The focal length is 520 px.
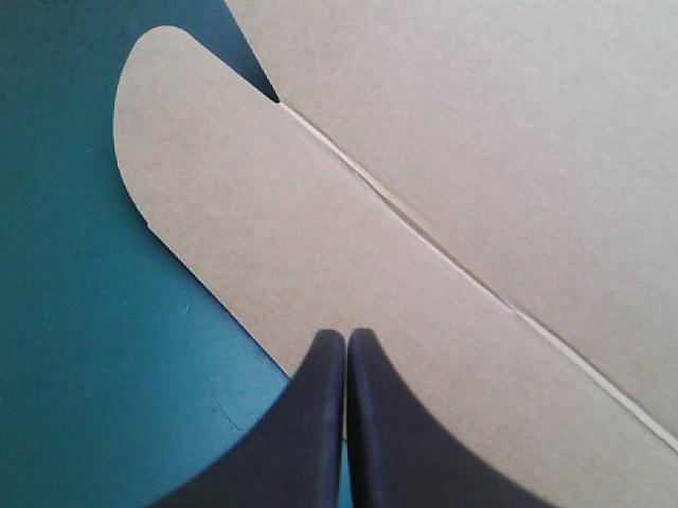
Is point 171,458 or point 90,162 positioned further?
point 90,162

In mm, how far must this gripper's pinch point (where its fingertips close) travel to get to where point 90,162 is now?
254

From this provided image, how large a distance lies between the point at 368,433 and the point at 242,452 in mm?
18

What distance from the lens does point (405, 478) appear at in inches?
2.56

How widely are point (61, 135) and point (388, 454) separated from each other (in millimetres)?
318

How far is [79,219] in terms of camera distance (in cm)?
30.0

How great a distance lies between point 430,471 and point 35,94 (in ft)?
1.156

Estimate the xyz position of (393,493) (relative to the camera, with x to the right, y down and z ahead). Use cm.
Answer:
(0.6, 3.1, 6.1)

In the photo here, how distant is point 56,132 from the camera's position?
322mm

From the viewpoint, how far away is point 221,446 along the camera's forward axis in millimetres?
250

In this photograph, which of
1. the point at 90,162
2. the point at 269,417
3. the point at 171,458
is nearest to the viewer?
the point at 269,417

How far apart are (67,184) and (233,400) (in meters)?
0.162

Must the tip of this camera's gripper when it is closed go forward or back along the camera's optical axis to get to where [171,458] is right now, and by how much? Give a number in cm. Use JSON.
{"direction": "forward", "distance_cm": 12.7}

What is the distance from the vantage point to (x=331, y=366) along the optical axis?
0.098m

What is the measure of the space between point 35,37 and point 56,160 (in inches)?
3.76

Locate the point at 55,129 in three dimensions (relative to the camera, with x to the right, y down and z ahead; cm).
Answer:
(-17.3, -6.1, 32.3)

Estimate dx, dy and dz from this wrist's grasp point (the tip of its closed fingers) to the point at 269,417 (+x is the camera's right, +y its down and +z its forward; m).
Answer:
(-0.012, -0.003, -0.040)

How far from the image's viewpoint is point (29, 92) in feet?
1.089

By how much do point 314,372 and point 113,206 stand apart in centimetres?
24.4

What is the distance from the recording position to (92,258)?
290 millimetres

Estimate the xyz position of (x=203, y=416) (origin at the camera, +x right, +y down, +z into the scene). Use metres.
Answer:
(-0.065, 0.091, 0.256)

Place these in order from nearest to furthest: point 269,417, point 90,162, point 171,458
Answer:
1. point 269,417
2. point 171,458
3. point 90,162

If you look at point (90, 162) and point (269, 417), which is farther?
point (90, 162)

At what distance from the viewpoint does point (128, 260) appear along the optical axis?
11.39 inches

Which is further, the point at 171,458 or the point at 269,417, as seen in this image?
the point at 171,458

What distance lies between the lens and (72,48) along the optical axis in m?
0.346
